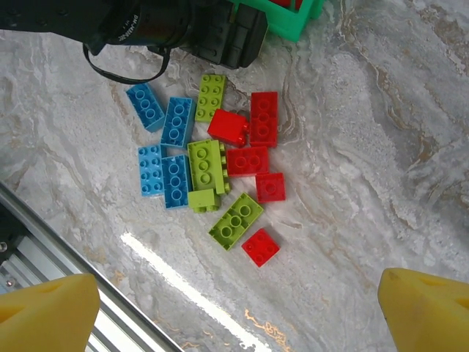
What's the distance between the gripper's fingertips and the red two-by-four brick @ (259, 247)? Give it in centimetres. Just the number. 23.3
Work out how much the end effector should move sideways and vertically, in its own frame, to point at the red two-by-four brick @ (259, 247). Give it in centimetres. right: 2.7, down: 13.7
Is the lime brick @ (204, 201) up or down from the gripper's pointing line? down
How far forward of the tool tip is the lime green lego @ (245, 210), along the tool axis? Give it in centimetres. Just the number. 21.7
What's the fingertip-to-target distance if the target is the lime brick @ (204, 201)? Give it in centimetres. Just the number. 23.8
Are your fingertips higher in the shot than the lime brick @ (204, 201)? no
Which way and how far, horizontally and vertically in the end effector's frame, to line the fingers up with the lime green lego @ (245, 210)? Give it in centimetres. right: 1.1, down: 10.8
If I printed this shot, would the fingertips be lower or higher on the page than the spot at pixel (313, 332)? higher
